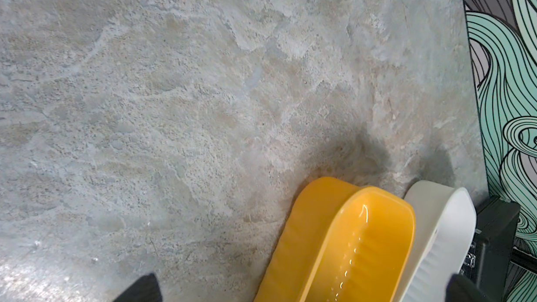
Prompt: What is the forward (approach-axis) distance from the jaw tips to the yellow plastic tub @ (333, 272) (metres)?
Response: Only counting the approach direction, the yellow plastic tub @ (333, 272) is forward of the fingertip plane by 0.188 m.

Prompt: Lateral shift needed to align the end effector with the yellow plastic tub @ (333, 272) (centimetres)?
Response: Lining my fingers up with the yellow plastic tub @ (333, 272) takes a sideways move of 4.2 cm to the right.

